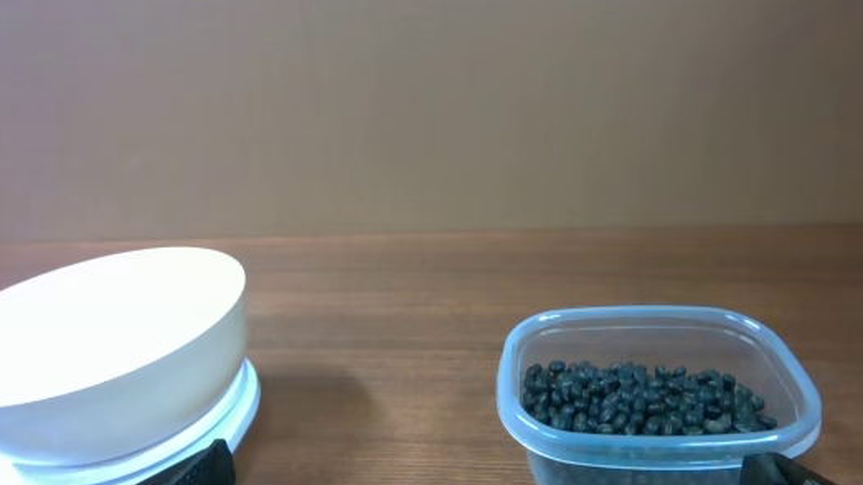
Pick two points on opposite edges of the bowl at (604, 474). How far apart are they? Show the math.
Real size ≈ 15.5 cm
Opposite edges: (499, 411), (820, 411)
Size in the image = 820 - 499 = 321 px
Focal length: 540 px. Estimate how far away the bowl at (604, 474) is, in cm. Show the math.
Distance = focal length × real size / size in the image = 540 × 15.5 / 321 = 26.1 cm
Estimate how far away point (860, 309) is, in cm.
46.0
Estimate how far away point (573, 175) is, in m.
0.60
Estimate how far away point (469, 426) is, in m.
0.36
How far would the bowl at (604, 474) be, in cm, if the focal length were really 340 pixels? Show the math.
Distance = focal length × real size / size in the image = 340 × 15.5 / 321 = 16.4 cm
